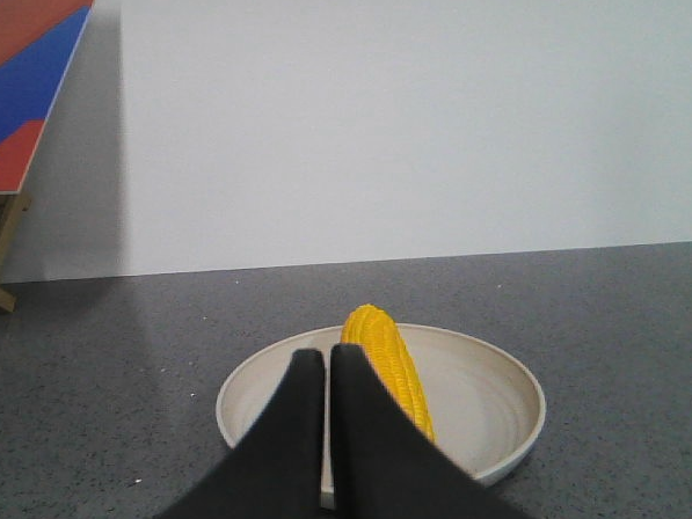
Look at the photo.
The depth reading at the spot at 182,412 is 38 centimetres.
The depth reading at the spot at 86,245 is 68 centimetres.
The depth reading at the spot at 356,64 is 64 centimetres.
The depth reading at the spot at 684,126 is 68 centimetres.
